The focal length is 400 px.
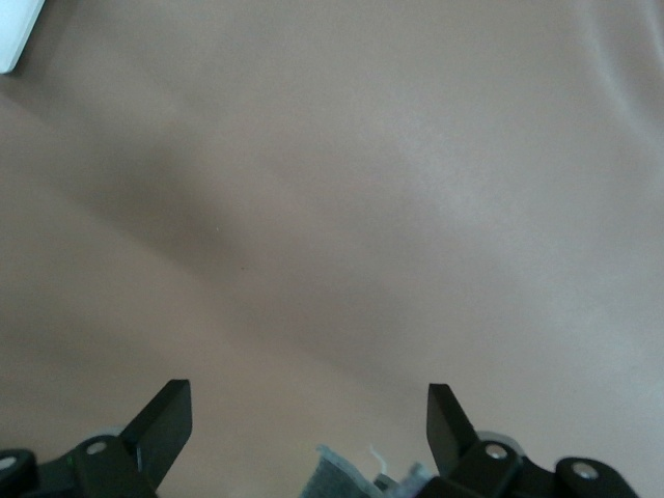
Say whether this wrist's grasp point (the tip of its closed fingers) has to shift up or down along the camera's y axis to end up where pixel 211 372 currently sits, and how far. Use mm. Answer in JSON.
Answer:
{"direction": "down", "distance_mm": 89}

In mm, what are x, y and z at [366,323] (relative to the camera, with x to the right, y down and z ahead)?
(39, 87, 503)

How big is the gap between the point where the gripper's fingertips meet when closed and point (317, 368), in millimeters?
374

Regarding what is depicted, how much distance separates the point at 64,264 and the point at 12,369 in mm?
161

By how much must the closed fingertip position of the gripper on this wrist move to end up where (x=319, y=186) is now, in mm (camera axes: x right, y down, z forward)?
(-6, -131, 249)

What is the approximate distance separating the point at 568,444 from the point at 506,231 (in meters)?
0.47

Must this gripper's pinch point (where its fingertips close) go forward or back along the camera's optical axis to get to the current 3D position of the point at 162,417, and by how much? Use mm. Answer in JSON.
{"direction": "back", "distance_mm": 39}

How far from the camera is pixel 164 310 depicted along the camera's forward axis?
0.46 m

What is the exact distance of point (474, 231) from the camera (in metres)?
0.47

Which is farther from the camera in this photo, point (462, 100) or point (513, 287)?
point (513, 287)

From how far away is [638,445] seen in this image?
0.73 metres

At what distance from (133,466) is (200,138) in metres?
0.33

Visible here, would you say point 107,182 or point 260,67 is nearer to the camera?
point 260,67

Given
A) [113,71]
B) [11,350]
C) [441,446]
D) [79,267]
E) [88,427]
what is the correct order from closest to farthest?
[441,446], [113,71], [79,267], [11,350], [88,427]

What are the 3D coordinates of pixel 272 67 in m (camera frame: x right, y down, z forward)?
(-0.056, -0.165, 0.356)

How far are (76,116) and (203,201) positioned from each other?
0.13 metres

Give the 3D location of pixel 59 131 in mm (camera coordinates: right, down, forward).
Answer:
(-245, -109, 354)

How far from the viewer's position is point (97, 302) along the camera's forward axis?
17.23 inches

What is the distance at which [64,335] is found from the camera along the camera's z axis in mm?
451

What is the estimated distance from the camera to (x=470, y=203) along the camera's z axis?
447 millimetres

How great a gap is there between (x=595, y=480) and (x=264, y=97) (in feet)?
1.18

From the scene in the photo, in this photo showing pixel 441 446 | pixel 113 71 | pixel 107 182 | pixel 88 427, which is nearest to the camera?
pixel 441 446

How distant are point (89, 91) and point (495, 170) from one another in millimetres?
398

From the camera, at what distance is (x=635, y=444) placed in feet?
2.40

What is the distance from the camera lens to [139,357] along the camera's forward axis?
47.9 cm

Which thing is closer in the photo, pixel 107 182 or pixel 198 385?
pixel 107 182

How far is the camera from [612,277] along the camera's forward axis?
0.53 m
